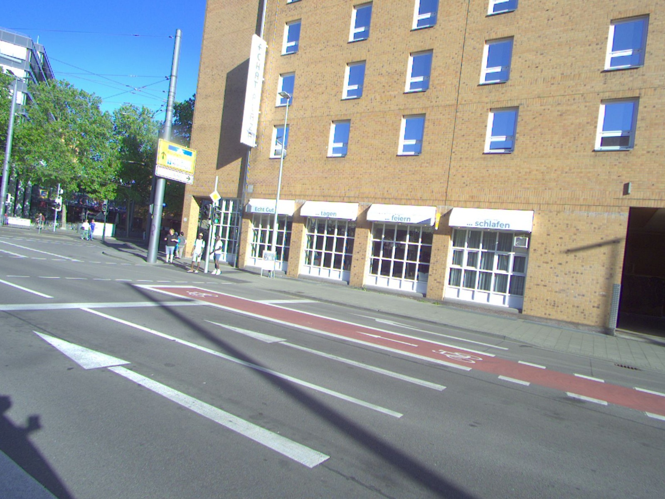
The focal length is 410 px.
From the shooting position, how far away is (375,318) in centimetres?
1205

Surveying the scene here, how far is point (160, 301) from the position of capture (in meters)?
9.91

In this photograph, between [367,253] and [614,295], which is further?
[367,253]

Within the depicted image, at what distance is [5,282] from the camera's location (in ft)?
31.7

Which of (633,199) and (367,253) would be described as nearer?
(633,199)

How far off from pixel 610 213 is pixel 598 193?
31.3 inches

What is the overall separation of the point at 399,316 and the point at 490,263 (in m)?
5.69

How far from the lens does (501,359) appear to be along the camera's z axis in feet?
26.8

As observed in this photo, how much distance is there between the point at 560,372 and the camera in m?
7.65

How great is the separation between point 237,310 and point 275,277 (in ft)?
36.1

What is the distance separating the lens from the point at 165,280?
1483cm

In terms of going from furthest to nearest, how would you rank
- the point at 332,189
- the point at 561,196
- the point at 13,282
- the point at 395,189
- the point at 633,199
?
1. the point at 332,189
2. the point at 395,189
3. the point at 561,196
4. the point at 633,199
5. the point at 13,282

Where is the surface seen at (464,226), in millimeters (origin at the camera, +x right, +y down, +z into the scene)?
(5313, -913, 16361)

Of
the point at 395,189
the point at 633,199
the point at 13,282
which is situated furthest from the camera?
the point at 395,189

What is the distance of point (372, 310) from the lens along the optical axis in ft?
44.4

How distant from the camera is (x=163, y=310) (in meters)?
8.62

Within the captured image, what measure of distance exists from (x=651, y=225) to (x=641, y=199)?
509 centimetres

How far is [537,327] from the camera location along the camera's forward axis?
13.6 metres

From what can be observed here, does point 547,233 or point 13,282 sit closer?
point 13,282

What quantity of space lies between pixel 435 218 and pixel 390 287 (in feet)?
11.9

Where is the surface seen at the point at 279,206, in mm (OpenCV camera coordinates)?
(-2779, -2189, 21811)

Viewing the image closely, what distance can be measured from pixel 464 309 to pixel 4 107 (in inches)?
2342

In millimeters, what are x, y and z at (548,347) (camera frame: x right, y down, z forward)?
(5728, 2507, 10605)
